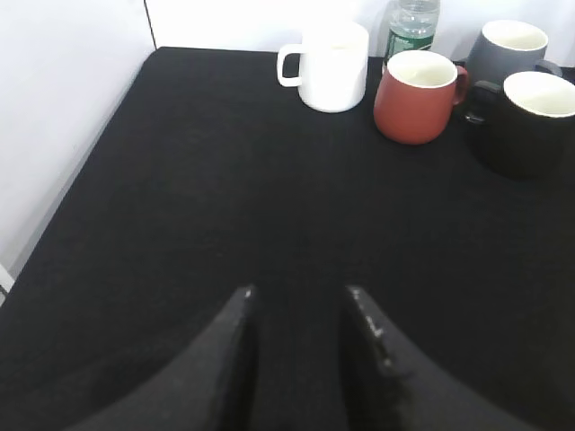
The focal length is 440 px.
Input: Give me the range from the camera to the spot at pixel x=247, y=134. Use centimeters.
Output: 52.6 cm
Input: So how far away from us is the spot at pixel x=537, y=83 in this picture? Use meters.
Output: 0.484 m
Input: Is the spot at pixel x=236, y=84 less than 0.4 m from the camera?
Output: nope
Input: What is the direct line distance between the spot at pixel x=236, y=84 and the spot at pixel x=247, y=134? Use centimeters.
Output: 11.2 cm
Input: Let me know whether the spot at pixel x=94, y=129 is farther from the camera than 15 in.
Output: yep
